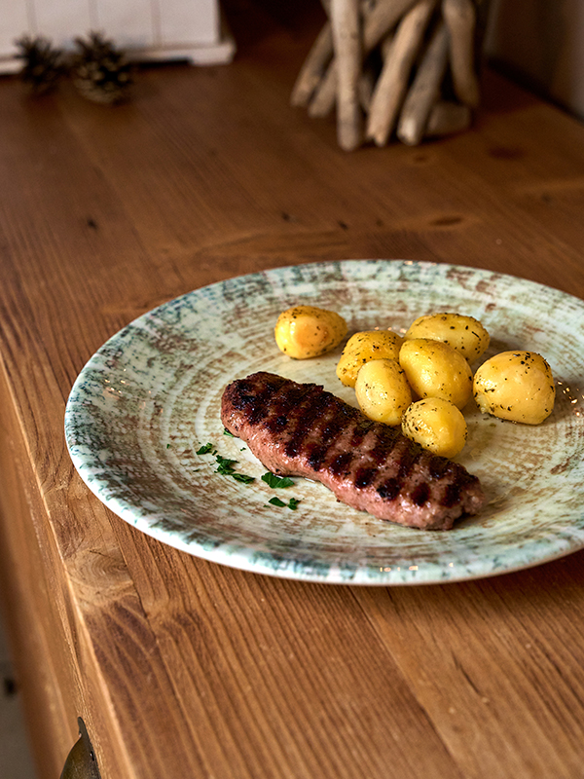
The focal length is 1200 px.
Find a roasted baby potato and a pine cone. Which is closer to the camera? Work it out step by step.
Roasted baby potato: pixel (453, 333), depth ≈ 59.3 cm
Pine cone: pixel (100, 70), depth ≈ 101.4 cm
Comparison: 59.3 < 101.4
Closer: roasted baby potato
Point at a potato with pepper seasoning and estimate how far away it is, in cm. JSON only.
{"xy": [516, 387], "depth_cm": 55.2}
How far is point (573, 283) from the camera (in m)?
0.729
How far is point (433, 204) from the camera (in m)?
0.835
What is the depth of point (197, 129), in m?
0.971
